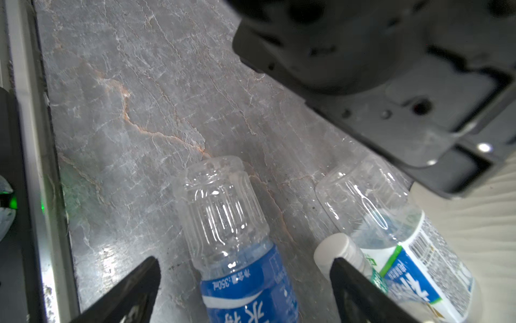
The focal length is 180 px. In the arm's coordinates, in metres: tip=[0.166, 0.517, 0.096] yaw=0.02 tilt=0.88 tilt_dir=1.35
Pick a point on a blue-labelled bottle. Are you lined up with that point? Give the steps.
Blue-labelled bottle: at (246, 287)
Going straight down, the gripper lands at: (233, 259)
Offset right in the image ≈ 0.008 m
Offset up in the image ≈ -0.015 m
Image right, in the arm's axes = (cos(yaw), sin(yaw)) = (cos(0.02), sin(0.02)) = (1.000, 0.020)
Image up, in the arm's axes = (-sin(yaw), cos(yaw)) = (-0.020, 1.000)
Move = offset right × image right + offset up × image up = 0.008 × (1.000, 0.020) + (-0.015) × (-0.020, 1.000) = (0.008, -0.015) m
New position = tip + move = (0.166, 0.517) + (0.008, -0.015) = (0.174, 0.502) m
Length of the move = √(0.008² + (-0.015)²) = 0.017 m
Lined up (within 0.02 m)? 0.017 < 0.02, so yes
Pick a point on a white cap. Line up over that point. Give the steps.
White cap: at (337, 246)
Going straight down, the gripper lands at: (233, 259)
Offset right in the image ≈ 0.100 m
Offset up in the image ≈ 0.004 m
Image right, in the arm's axes = (cos(yaw), sin(yaw)) = (cos(0.02), sin(0.02)) = (1.000, 0.020)
Image up, in the arm's axes = (-sin(yaw), cos(yaw)) = (-0.020, 1.000)
Move = offset right × image right + offset up × image up = 0.100 × (1.000, 0.020) + 0.004 × (-0.020, 1.000) = (0.100, 0.006) m
New position = tip + move = (0.166, 0.517) + (0.100, 0.006) = (0.266, 0.523) m
Length of the move = √(0.100² + 0.006²) = 0.100 m
Already lined up (within 0.02 m)? 0.100 ≥ 0.02, so no
